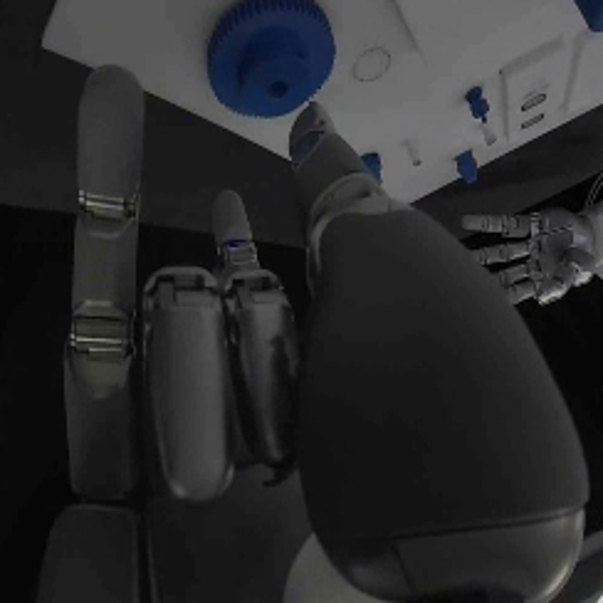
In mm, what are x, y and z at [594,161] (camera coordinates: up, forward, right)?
(199, 452, 557)

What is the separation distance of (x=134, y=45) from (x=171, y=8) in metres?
0.023

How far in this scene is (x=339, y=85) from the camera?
0.177 meters

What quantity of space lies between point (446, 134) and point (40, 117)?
30.0 cm

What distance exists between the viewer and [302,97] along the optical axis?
0.149m

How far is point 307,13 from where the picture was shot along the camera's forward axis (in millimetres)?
116

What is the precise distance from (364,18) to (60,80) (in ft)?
0.496

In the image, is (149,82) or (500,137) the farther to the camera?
(500,137)

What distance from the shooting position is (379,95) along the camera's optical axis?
7.57 inches

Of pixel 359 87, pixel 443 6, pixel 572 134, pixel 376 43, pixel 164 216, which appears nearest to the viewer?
pixel 443 6

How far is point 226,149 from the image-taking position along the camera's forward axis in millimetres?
210

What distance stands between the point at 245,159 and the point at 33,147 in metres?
0.143

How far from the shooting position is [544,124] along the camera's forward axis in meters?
0.270

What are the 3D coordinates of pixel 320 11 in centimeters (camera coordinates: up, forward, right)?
(10.2, 12.3, 0.7)

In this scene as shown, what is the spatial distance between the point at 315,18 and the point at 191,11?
0.053m

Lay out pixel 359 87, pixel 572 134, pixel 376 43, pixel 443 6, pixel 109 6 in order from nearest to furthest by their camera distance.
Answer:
pixel 109 6, pixel 443 6, pixel 376 43, pixel 359 87, pixel 572 134

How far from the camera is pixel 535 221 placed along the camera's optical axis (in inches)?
14.61

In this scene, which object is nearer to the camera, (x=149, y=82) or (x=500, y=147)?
(x=149, y=82)

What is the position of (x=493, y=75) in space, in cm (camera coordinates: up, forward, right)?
(12.9, 19.1, 13.9)

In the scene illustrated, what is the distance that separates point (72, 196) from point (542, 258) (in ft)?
1.674

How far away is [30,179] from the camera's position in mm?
169

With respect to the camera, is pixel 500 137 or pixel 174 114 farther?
pixel 500 137

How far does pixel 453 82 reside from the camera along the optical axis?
0.194 meters
